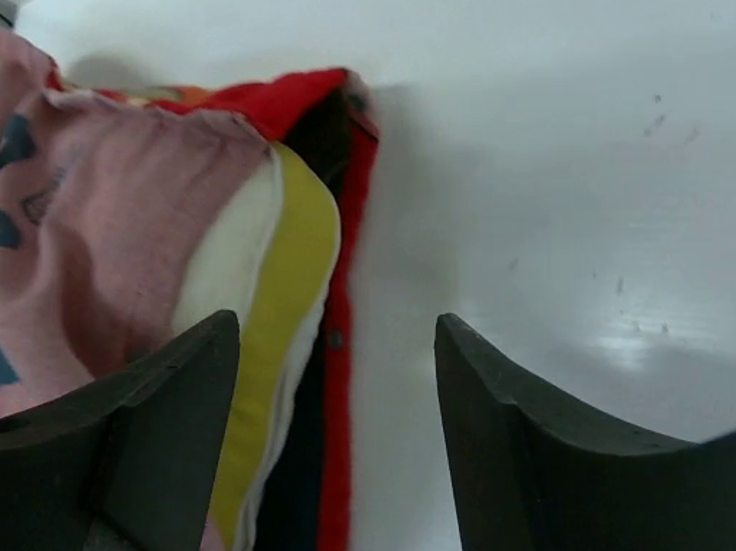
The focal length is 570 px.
Which would the camera see as farther away: point (84, 515) or point (606, 407)?
point (606, 407)

Distance of point (625, 274) from the lens? [meters]
0.227

please estimate depth for point (106, 124)
[meters]
0.298

What is the direct line distance between point (625, 274) and point (378, 111)? [meters]
0.161

distance camera point (476, 157)
[meters]
0.275

Distance, point (476, 157) to point (192, 416)? [meters]
0.205

